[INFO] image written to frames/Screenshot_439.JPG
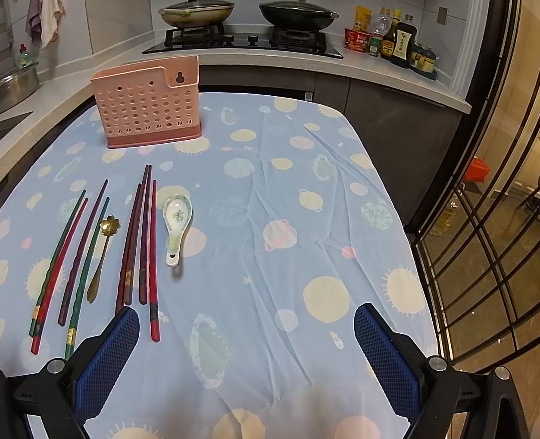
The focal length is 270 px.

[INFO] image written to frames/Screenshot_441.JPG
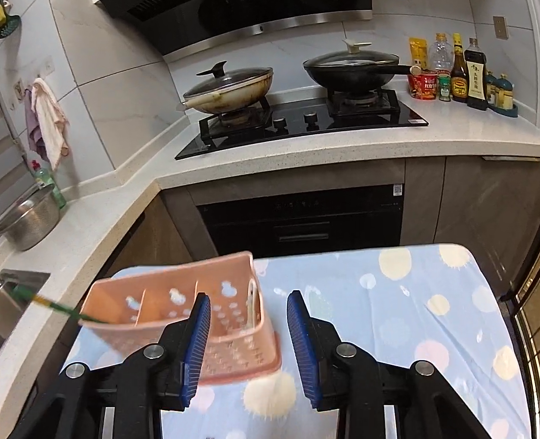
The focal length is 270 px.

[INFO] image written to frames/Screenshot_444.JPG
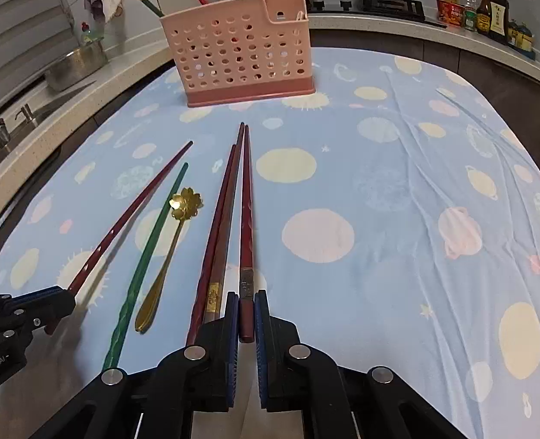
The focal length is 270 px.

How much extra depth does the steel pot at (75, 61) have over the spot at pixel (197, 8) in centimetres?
34.9
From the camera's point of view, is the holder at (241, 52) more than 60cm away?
No
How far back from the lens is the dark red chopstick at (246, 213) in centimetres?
19.2
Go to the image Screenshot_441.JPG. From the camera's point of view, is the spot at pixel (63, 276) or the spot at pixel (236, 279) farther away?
spot at pixel (63, 276)
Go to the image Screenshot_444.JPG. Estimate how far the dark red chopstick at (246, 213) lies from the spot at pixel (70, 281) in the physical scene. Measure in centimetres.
16.3
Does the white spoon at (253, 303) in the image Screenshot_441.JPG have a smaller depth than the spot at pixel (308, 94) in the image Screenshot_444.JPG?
Yes
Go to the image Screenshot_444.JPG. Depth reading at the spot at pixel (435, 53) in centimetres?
55.7
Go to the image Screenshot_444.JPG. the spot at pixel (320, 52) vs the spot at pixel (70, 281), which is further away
spot at pixel (320, 52)
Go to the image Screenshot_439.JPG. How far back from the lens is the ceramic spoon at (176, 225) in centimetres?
30.8
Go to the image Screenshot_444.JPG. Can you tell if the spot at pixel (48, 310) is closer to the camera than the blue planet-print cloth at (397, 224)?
Yes
